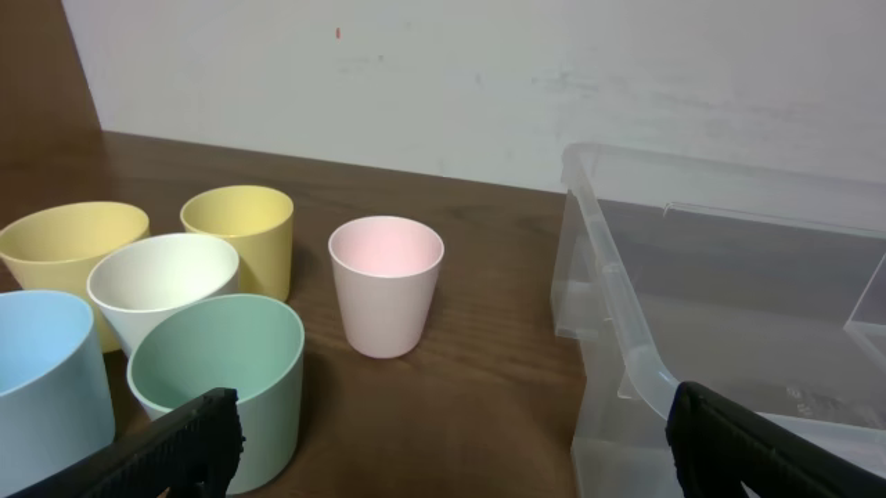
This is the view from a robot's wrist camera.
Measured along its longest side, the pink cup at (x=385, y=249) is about 102 mm.
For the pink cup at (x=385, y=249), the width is 66 mm.
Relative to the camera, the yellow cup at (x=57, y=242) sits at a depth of 303 mm.
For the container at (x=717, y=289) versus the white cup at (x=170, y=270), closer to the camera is the white cup.
